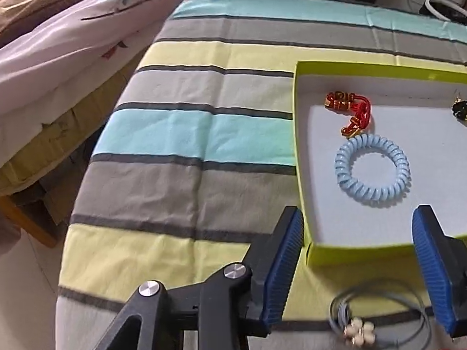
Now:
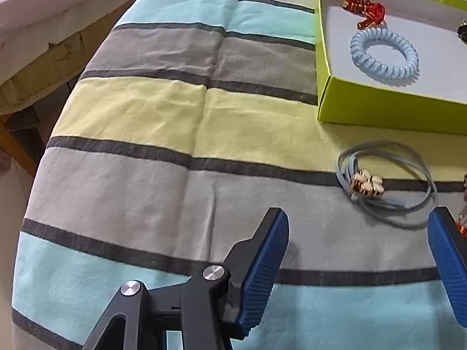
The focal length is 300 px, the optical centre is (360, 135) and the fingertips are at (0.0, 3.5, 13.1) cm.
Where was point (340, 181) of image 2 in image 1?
[333, 327]
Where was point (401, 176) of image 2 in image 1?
[393, 310]
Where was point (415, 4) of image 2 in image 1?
[404, 86]
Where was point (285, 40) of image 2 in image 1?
[266, 167]
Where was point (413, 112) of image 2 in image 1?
[404, 245]
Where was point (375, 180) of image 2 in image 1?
[366, 328]
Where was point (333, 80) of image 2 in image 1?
[317, 247]
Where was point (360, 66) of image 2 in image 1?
[347, 190]
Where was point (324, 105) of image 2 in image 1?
[311, 256]
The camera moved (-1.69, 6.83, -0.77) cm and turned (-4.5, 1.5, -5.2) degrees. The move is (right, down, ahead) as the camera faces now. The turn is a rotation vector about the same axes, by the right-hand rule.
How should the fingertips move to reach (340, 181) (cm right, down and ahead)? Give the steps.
In image 1: (333, 327)
Lens distortion: too large to triangulate
Estimated depth: about 15.2 cm
Right of the camera = (x - centre x) * depth / focal length = (340 - 360) * 15.2 / 300 = -1.0 cm
Down from the camera = (y - centre y) * depth / focal length = (181 - 135) * 15.2 / 300 = 2.3 cm
Offset = (right, down, depth) - fingertips = (-1.0, 2.3, 15.2) - (0.0, 3.5, 13.1) = (-1.0, -1.2, 2.1) cm
If I closed now, would that point be between the fingertips? no
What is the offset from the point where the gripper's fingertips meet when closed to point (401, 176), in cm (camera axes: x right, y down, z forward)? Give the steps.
In image 1: (393, 310)
Lens distortion: too large to triangulate
Estimated depth: about 16.9 cm
Right of the camera = (x - centre x) * depth / focal length = (401 - 360) * 16.9 / 300 = 2.3 cm
Down from the camera = (y - centre y) * depth / focal length = (176 - 135) * 16.9 / 300 = 2.3 cm
Offset = (right, down, depth) - fingertips = (2.3, 2.3, 16.9) - (0.0, 3.5, 13.1) = (2.3, -1.2, 3.8) cm
If I closed now, would that point be between the fingertips? no
